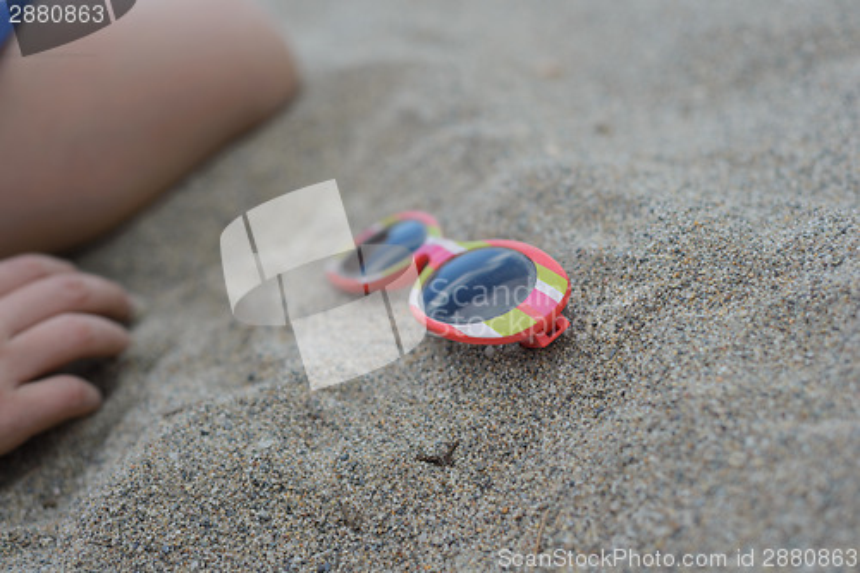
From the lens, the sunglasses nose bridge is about 33.3 centimeters away.
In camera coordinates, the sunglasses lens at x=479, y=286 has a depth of 31.1 centimeters.
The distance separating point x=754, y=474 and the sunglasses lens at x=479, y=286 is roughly 11.5 centimeters.
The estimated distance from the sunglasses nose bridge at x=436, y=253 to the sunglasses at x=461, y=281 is 2.3 centimeters.
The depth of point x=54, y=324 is 34.2 centimeters.
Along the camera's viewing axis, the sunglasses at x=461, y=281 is 31.5 centimeters out.
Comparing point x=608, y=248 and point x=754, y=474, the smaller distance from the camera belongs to point x=754, y=474.
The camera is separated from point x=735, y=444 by 24.7 centimeters.
